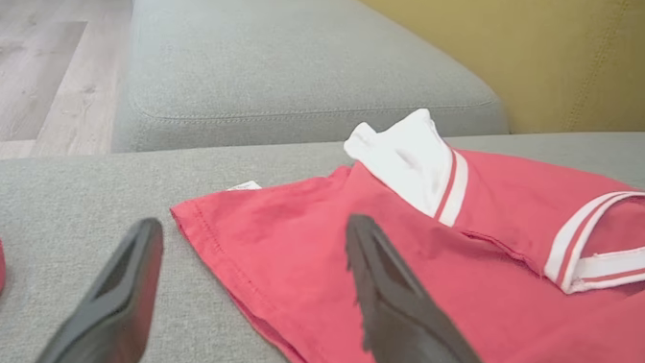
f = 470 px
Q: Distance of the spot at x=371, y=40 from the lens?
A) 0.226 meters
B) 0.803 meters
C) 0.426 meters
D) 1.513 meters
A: B
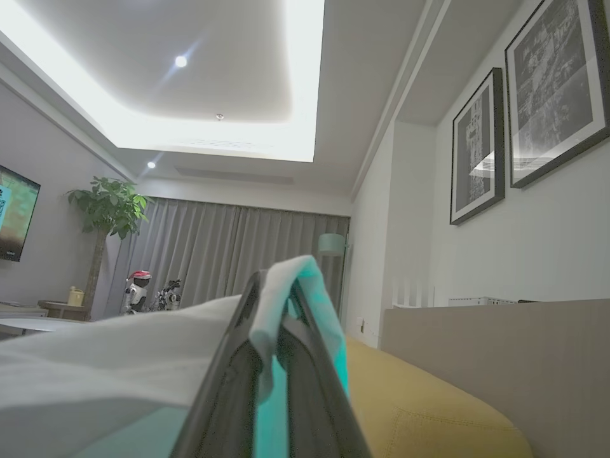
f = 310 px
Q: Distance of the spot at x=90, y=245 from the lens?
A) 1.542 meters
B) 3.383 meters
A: B
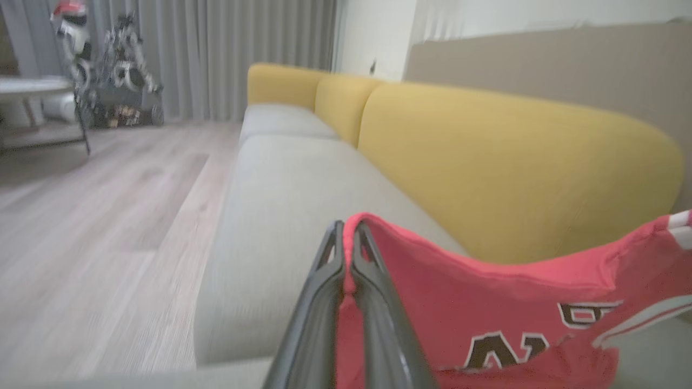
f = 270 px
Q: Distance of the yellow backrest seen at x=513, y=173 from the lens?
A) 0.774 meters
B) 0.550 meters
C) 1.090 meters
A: B
